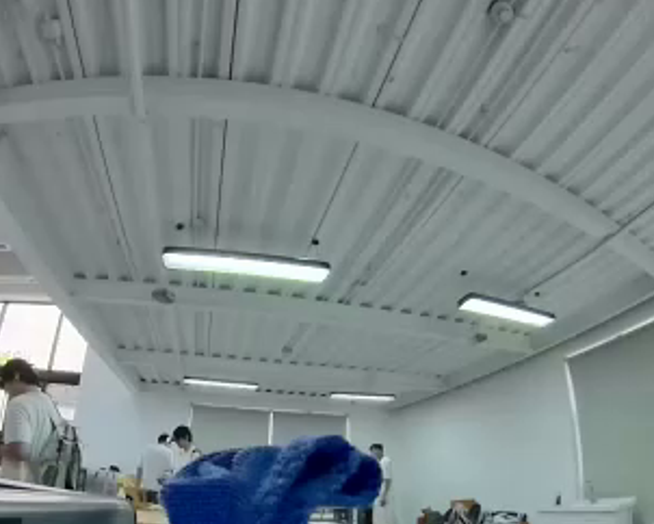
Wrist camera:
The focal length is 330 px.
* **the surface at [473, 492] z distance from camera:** 4.1 m
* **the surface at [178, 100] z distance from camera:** 1.5 m
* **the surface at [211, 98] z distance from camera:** 1.5 m
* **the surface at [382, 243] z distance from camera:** 2.8 m
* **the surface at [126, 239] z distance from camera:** 2.4 m
